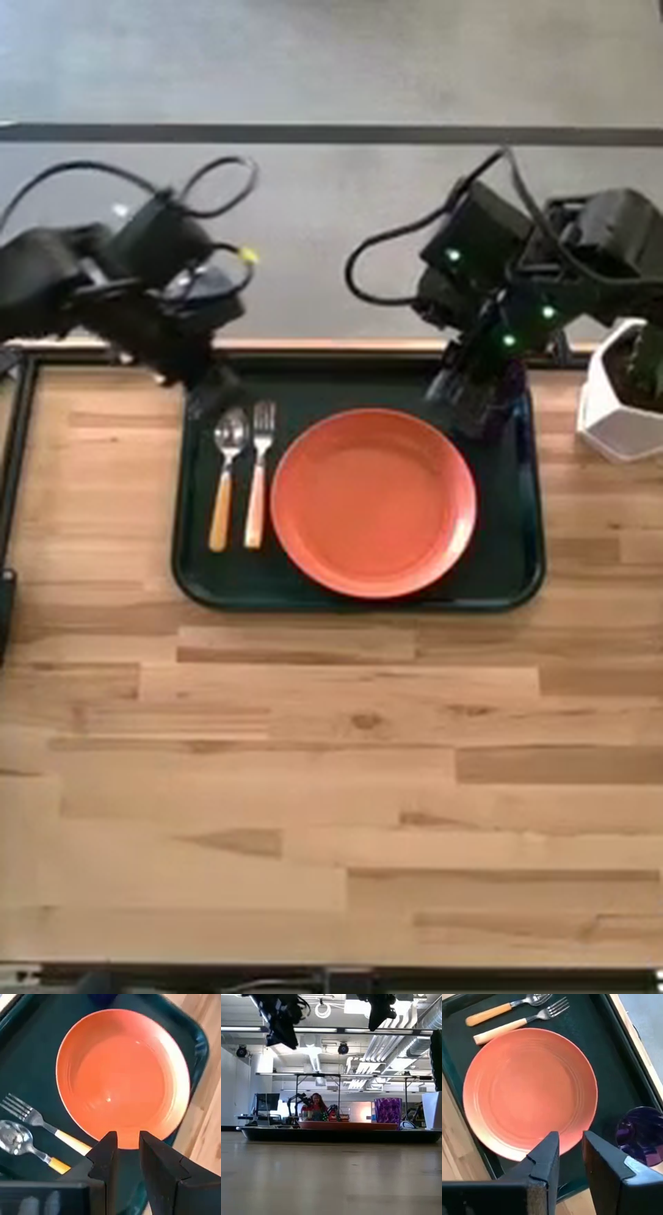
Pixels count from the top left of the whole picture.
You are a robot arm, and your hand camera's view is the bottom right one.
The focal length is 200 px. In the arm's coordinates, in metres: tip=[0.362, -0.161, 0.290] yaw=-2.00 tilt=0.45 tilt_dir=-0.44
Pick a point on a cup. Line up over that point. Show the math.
Cup: pixel (645, 1136)
Spot straight below the gripper: (558, 1127)
Offset right in the image ≈ 0.166 m
Offset up in the image ≈ -0.016 m
Image right, in the arm's axes = (cos(yaw), sin(yaw)) = (cos(-2.00), sin(-2.00)) = (-0.416, -0.909)
Image up, in the arm's axes = (-sin(yaw), cos(yaw)) = (0.909, -0.416)
Move = offset right · image right + offset up · image up = 0.166 · (-0.416, -0.909) + (-0.016) · (0.909, -0.416) = (-0.084, -0.144) m
Goal = tip + move = (0.362, -0.161) + (-0.084, -0.144) = (0.278, -0.305) m
Distance to move = √((-0.084)² + (-0.144)²) = 0.167 m
Lined up already (within 0.02 m)? 0.167 ≥ 0.02, so no
